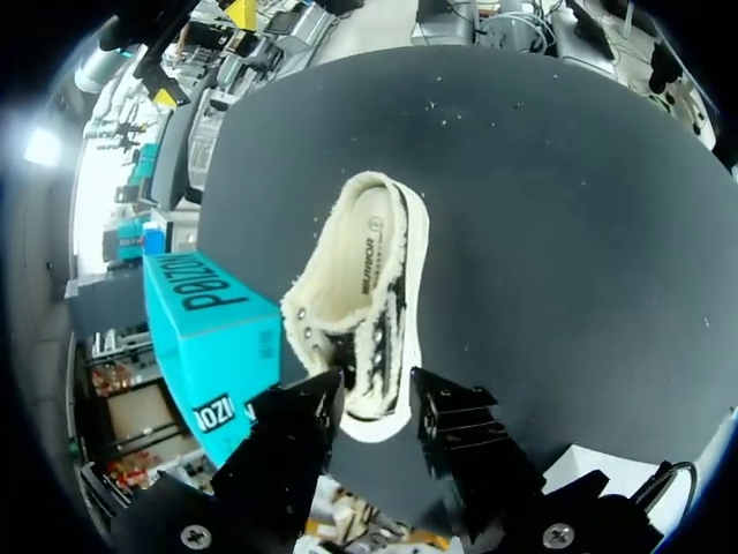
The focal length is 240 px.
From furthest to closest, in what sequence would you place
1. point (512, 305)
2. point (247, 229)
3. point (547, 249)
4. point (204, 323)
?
point (247, 229), point (204, 323), point (512, 305), point (547, 249)

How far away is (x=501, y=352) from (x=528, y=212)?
0.401 feet

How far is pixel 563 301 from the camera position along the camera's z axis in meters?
0.158

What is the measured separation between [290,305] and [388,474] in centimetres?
28.7

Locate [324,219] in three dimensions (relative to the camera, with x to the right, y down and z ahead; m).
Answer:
(-0.059, -0.073, 0.271)

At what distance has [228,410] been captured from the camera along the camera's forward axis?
26.7 cm

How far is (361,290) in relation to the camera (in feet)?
0.709

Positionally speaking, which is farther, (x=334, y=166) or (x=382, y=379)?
(x=334, y=166)

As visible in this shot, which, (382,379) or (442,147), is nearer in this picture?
(382,379)

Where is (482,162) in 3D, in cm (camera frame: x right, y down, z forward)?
(9.3, -10.5, 17.8)

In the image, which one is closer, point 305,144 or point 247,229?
point 305,144

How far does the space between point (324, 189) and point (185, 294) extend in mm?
250

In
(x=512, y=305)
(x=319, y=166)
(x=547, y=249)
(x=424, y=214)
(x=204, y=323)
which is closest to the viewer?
(x=547, y=249)

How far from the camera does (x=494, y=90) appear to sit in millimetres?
157

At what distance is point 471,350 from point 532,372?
0.064 meters

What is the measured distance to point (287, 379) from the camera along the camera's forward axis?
0.343 m

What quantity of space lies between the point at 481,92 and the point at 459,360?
0.854 ft

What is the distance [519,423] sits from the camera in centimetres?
18.2

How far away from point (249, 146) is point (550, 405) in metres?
0.573

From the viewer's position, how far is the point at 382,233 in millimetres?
203

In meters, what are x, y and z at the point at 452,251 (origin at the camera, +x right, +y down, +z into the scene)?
(0.067, -0.028, 0.203)

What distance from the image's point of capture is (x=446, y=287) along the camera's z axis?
8.30 inches

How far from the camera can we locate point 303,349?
177mm
